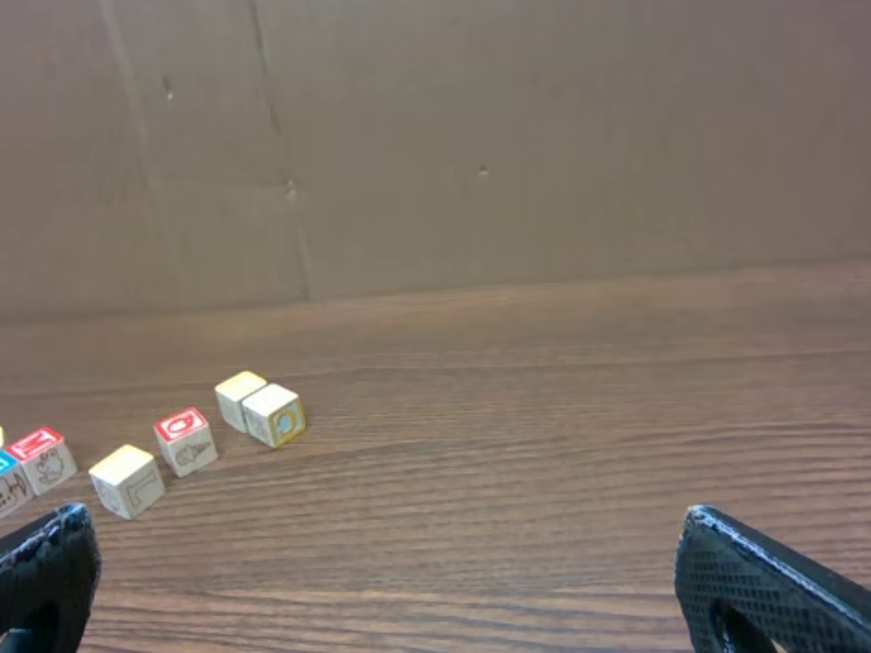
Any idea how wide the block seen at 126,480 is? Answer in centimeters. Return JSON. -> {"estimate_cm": 4.1}
